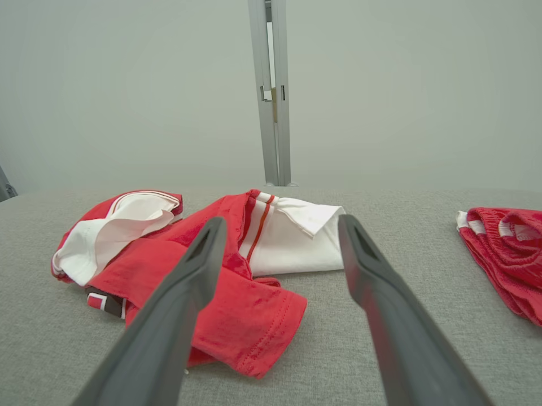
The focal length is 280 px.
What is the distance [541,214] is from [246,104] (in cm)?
61.3

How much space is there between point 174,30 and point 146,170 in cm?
40.1

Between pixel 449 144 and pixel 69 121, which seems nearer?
pixel 449 144

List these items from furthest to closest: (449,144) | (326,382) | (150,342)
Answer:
(449,144)
(326,382)
(150,342)

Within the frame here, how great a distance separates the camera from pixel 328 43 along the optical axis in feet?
2.034

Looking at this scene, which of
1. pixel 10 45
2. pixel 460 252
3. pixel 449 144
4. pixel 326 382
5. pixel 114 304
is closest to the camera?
pixel 326 382

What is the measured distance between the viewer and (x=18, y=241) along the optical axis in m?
0.378

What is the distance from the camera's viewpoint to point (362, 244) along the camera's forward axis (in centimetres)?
9.3

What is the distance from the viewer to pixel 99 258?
0.819 feet

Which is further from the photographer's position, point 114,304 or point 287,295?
point 114,304

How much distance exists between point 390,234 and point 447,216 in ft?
0.326

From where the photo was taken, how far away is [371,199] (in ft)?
1.367

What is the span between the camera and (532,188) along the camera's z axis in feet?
2.236

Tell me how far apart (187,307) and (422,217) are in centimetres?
36.4

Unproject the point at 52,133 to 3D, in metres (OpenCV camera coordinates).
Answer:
(-0.685, -0.217, 0.859)

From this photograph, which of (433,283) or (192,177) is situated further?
(192,177)

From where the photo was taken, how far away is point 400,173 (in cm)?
72.8

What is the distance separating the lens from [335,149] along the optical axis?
0.730 metres

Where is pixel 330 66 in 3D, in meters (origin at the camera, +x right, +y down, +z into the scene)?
(0.139, -0.315, 0.642)

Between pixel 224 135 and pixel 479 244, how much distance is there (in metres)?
0.629

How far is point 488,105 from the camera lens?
0.616 metres

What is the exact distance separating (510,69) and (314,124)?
0.432 meters

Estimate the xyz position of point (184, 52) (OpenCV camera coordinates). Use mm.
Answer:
(-213, -371, 681)
